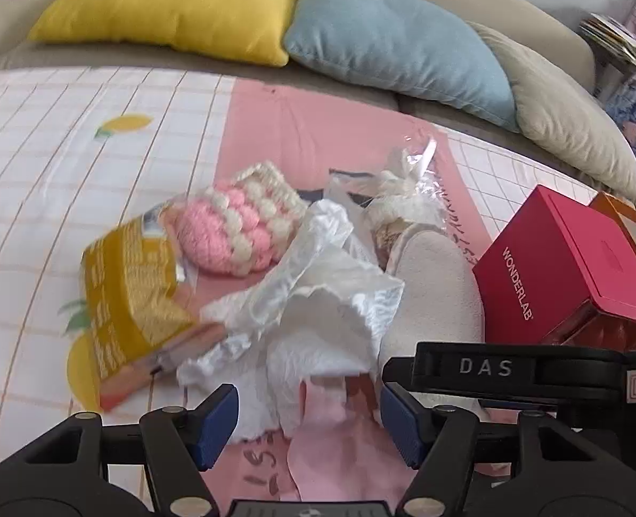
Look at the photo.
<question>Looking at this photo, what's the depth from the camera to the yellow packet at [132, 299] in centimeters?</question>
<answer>It's roughly 19.2 cm from the lens.</answer>
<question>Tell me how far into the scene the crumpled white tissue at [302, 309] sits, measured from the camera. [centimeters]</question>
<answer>Roughly 20.0 cm from the viewpoint.</answer>
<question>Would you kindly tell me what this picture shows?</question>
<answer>A black gripper is held over a pile of items, including a yellow packet, crumpled white material, a pink and white knitted item and a red box, on a patterned surface in front of a sofa with cushions.</answer>
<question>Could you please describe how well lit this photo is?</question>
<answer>Fairly bright and evenly lit</answer>
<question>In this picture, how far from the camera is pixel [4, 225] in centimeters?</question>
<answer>I'd estimate 25.3 cm.</answer>
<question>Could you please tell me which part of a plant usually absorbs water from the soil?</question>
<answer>The roots</answer>
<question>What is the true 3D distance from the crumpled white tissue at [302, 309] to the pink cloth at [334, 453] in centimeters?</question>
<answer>Around 9.3 cm.</answer>
